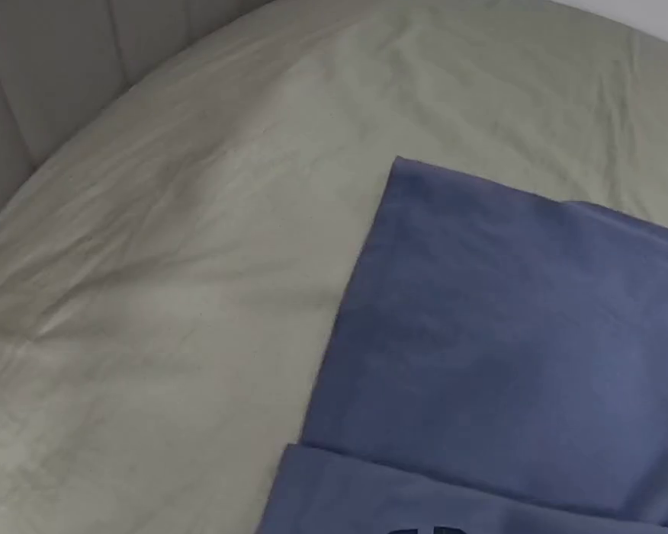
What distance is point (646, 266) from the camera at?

Approx. 229 mm

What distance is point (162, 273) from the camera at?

Approx. 266 mm

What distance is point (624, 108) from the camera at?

Approx. 421 mm

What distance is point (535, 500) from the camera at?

Approx. 148 mm

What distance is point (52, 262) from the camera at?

Approx. 286 mm

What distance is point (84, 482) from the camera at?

Approx. 179 mm

